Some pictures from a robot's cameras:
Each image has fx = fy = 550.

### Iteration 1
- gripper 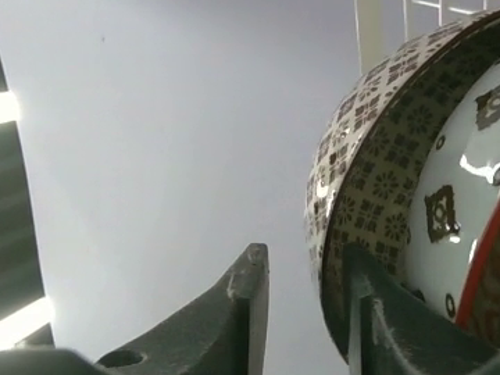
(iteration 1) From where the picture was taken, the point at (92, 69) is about 85.4 cm away.

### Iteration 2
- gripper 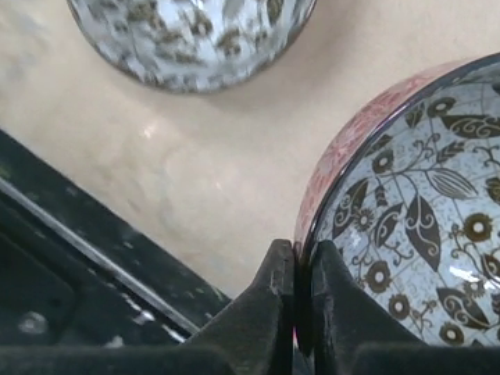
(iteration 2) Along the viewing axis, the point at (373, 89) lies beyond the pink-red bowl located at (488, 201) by 8.9 cm.
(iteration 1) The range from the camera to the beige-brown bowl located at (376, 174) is 12.9 cm.
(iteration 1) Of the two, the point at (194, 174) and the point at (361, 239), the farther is the point at (194, 174).
